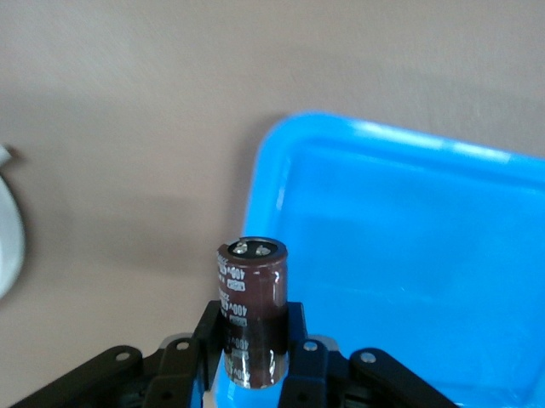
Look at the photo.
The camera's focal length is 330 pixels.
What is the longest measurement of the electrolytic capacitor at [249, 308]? 6.6 centimetres.
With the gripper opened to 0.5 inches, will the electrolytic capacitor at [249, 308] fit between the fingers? No.
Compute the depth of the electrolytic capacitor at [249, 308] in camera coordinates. 13.4 centimetres.
